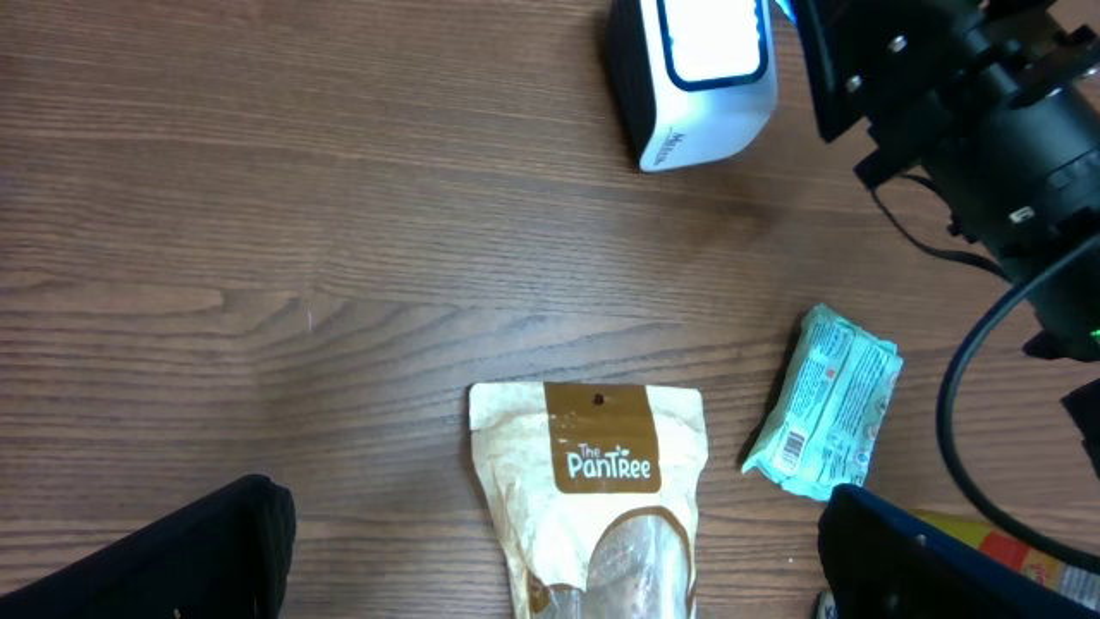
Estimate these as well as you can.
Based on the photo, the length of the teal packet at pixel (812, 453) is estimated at 12 cm.
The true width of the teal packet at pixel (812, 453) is 7 cm.
